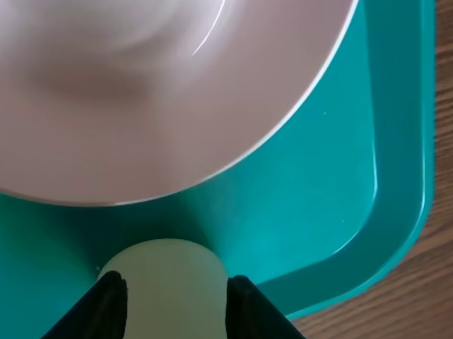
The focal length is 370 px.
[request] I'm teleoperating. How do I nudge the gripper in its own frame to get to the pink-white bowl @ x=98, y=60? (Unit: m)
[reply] Left: 0.025m, then up: 0.050m, then forward: 0.048m
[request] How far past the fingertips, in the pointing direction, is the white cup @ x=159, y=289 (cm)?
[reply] 1.9cm
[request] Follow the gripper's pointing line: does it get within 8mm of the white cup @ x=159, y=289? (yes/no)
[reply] No
